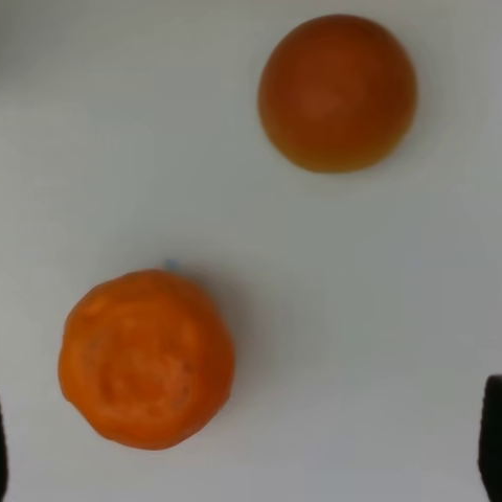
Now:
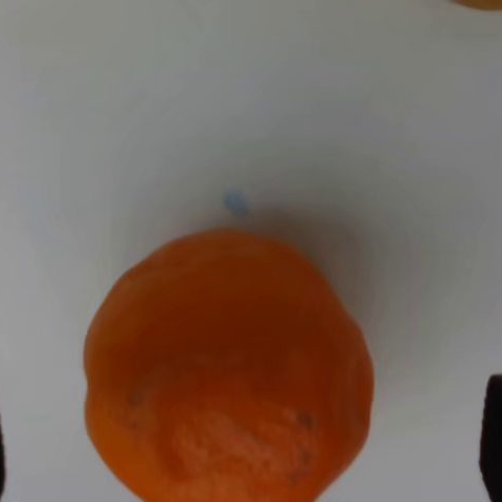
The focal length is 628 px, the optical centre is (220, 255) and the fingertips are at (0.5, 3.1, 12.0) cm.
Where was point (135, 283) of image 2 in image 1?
[102, 287]
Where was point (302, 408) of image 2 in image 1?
[187, 361]
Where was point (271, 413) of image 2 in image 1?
[169, 361]
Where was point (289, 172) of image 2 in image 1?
[203, 247]
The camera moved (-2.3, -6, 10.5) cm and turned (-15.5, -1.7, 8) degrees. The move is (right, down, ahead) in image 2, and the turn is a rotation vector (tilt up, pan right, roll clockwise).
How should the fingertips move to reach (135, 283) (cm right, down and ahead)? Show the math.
Same point in image 1: (102, 287)
Lens distortion: small
Corrected for the turn = (102, 287) rotated by (15.5, 1.7, -8) degrees = (113, 131)
Disparity in y = 131 - 283 = -152 px
Pixels from centre = 131 - 255 = -124 px
Depth = (focal length × move down - pixels from centre × move ahead) / disparity = (628 × (-6) - (-124) × 10.5) / (-152) = (-3768 - (-1302)) / (-152) = -2466 / (-152) = 16.2 cm
Right of the camera = (x - centre x) × depth / focal length = (135 - 220) × 16.2 / 628 = -2.2 cm
Down from the camera = (y - centre y) × depth / focal length = (283 - 255) × 16.2 / 628 = 0.7 cm
From the fingertips = (right, down, depth) - fingertips = (-2.2, 0.7, 16.2) - (0.5, 3.1, 12.0) = (-2.7, -2.4, 4.2) cm
Between the fingers? no
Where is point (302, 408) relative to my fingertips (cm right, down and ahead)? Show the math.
Same point in image 1: (187, 361)
Lens distortion: small
Corrected for the turn = (187, 361) rotated by (15.5, 1.7, -8) degrees = (209, 193)
Disparity in y = 193 - 408 = -215 px
Pixels from centre = 193 - 255 = -62 px
Depth = (focal length × move down - pixels from centre × move ahead) / disparity = (628 × (-6) - (-62) × 10.5) / (-215) = (-3768 - (-651)) / (-215) = -3117 / (-215) = 14.5 cm
Right of the camera = (x - centre x) × depth / focal length = (302 - 220) × 14.5 / 628 = 1.9 cm
Down from the camera = (y - centre y) × depth / focal length = (408 - 255) × 14.5 / 628 = 3.5 cm
From the fingertips = (right, down, depth) - fingertips = (1.9, 3.5, 14.5) - (0.5, 3.1, 12.0) = (1.4, 0.4, 2.5) cm
Between the fingers? no
